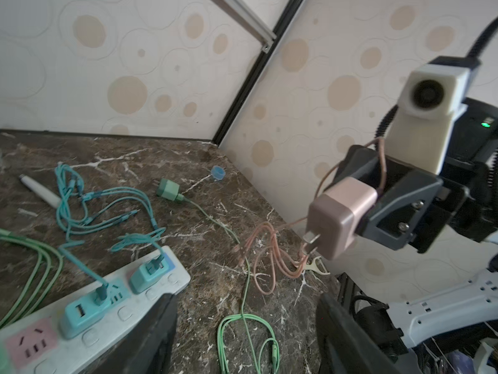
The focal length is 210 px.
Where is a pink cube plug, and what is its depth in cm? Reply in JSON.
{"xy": [336, 218], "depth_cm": 13.2}
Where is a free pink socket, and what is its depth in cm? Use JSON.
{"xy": [32, 342], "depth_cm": 22.3}
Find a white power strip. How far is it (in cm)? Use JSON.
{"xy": [93, 339], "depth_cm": 25.1}
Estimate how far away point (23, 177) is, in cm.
35.7
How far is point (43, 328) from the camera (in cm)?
23.5
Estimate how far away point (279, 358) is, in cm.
39.4
